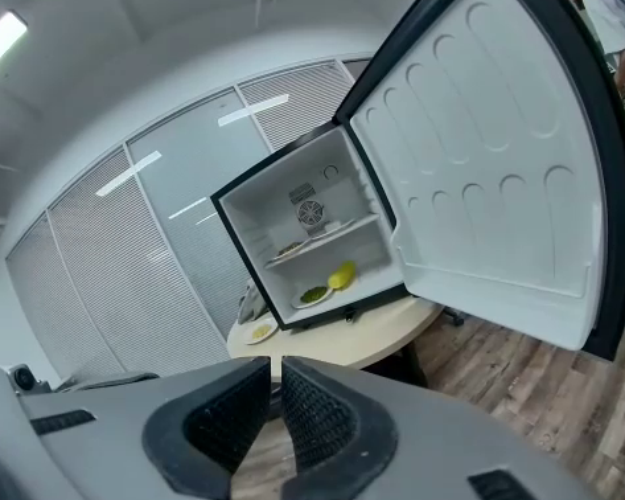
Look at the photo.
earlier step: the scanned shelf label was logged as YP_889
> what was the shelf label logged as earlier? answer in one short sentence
the shelf label was logged as YP_889.
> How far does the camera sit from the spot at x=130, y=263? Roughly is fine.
1.28 m.
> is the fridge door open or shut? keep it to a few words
it's wide open
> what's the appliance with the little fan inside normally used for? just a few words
keeping food cold
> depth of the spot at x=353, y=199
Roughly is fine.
0.68 m.
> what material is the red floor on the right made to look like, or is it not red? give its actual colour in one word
brown
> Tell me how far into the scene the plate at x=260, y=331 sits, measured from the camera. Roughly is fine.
0.69 m.
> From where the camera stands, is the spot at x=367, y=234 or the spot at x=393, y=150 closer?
The spot at x=393, y=150.
